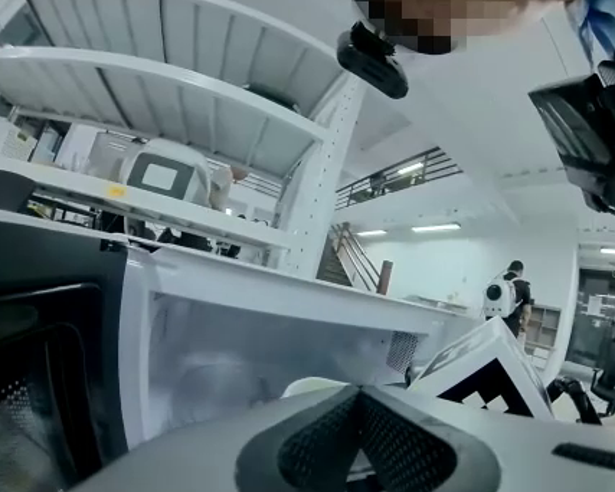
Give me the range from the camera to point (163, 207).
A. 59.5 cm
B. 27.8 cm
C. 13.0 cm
A
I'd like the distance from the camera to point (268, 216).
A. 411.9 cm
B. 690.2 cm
B
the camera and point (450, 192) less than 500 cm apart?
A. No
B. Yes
B
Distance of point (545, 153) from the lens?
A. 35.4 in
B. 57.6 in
B
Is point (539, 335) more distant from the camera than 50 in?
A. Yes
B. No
A
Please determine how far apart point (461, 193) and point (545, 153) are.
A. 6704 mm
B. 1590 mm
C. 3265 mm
B
